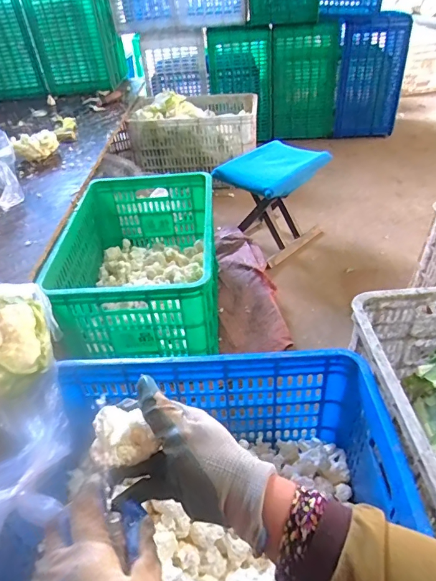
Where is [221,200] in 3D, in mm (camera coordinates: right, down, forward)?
(14, -377, 1802)

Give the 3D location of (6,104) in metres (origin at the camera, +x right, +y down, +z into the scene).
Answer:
(-0.965, -0.851, 1.961)

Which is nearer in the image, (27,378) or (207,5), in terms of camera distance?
(27,378)

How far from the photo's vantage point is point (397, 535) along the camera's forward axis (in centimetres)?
30.5

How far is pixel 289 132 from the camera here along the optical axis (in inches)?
92.10

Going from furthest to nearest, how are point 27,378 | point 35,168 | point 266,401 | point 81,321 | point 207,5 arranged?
point 207,5
point 35,168
point 81,321
point 266,401
point 27,378

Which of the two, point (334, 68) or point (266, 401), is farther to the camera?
point (334, 68)

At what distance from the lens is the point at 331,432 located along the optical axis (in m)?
0.776

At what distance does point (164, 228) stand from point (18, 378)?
2.555 ft

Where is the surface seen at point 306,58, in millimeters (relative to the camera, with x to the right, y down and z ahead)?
(448, -1173, 2167)

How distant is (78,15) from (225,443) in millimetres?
2005

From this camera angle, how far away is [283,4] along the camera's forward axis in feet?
6.554

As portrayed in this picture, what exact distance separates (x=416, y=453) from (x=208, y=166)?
1.481m

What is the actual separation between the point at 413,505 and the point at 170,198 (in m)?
1.012

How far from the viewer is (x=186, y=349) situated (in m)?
0.945

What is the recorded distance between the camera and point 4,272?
0.894 meters

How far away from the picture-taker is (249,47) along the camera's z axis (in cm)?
210.4

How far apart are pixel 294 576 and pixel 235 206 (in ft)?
5.165

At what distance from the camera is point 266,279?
120.9 centimetres

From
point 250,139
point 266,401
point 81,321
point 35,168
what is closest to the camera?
point 266,401

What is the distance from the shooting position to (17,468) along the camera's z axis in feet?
1.582

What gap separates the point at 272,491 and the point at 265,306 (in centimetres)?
82.5

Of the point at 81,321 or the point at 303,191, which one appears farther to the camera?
the point at 303,191
